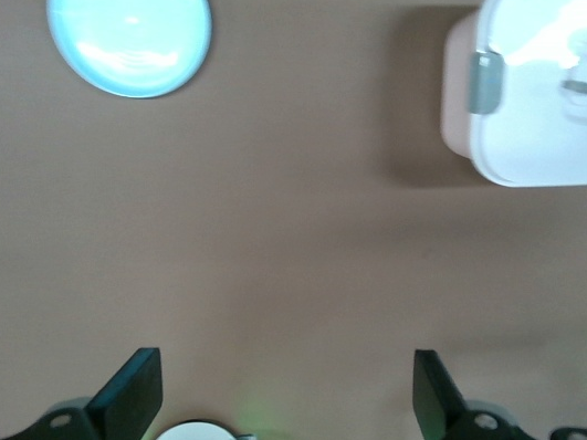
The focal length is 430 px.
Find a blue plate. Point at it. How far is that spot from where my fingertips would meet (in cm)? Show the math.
Where the fingertips would meet: at (287, 373), depth ≈ 16.4 cm
Blue plate: at (129, 19), depth ≈ 53.4 cm
Forward = object depth − fingertip depth = 53.4 − 16.4 = 37.0 cm
Right of the fingertips ≈ -22.1 cm
Down from the fingertips ≈ -30.4 cm
Straight-line distance = √(forward² + right² + down²) = √(37.0² + (-22.1)² + (-30.4)²) = 52.7 cm
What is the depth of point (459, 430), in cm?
10.3
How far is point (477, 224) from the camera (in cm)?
68.5
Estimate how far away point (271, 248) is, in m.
0.643
